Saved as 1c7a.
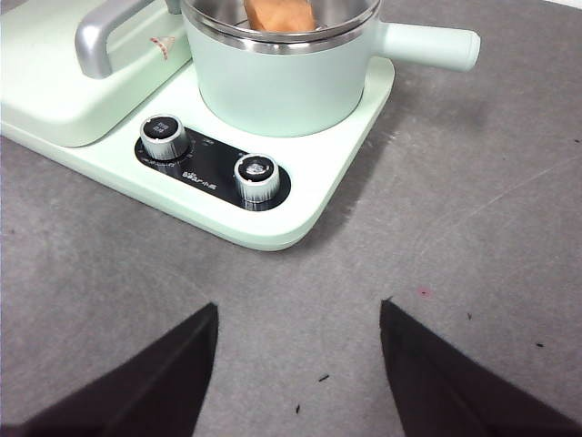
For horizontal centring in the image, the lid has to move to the right.
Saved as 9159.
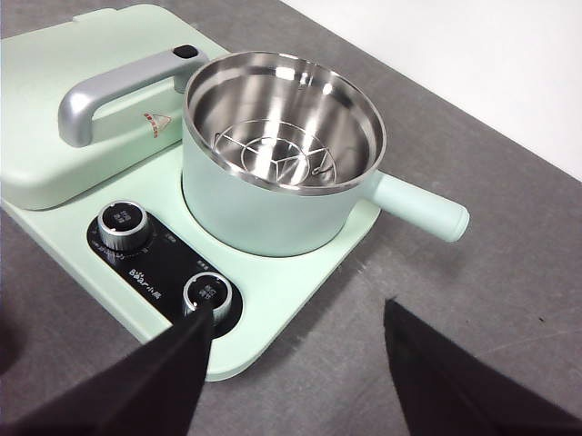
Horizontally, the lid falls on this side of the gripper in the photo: left
